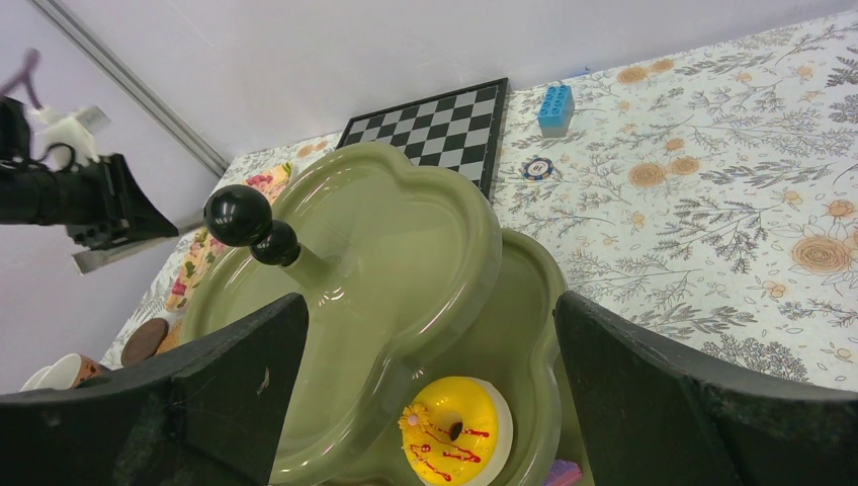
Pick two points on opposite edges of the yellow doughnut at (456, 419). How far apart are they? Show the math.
Real size ≈ 6.8 cm
Edges: (402, 431), (512, 431)
Apparent size = 512 - 402 = 110 px
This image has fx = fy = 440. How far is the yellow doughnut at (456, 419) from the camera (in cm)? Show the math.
Depth = focal length × real size / apparent size = 440 × 6.8 / 110 = 27.2 cm
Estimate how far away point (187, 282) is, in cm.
76.7
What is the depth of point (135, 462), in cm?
6.4
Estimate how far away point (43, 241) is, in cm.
72.3
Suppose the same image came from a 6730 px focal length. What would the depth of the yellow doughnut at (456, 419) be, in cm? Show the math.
Depth = focal length × real size / apparent size = 6730 × 6.8 / 110 = 416.0 cm
